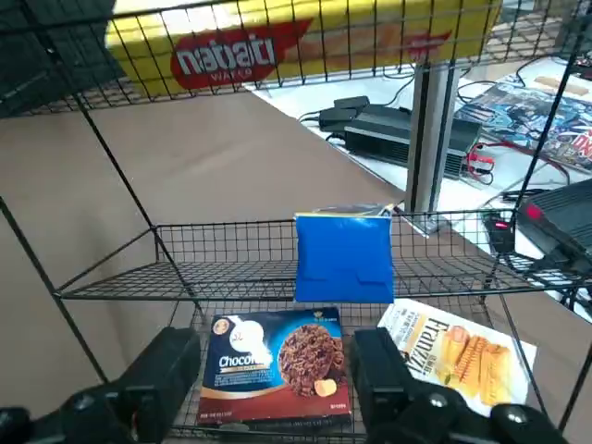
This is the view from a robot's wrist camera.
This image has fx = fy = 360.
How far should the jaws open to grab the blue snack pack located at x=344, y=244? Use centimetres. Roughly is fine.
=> 5 centimetres
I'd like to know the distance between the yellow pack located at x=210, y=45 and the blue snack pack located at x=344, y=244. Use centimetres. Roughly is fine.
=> 13 centimetres
